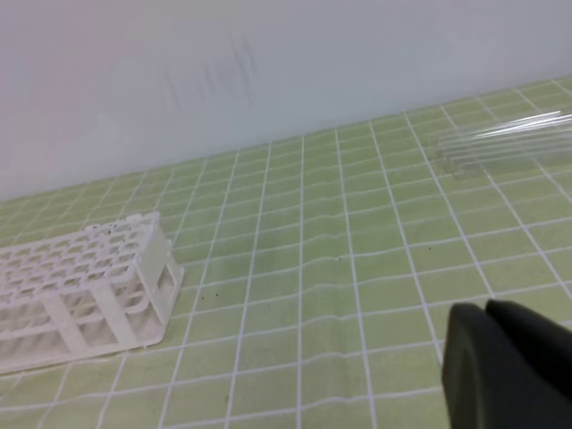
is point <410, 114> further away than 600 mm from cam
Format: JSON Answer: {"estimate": true}
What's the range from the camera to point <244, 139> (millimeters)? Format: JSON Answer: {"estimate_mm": 792}
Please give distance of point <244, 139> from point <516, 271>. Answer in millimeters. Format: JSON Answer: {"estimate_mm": 477}
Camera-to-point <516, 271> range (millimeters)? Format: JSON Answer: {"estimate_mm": 404}
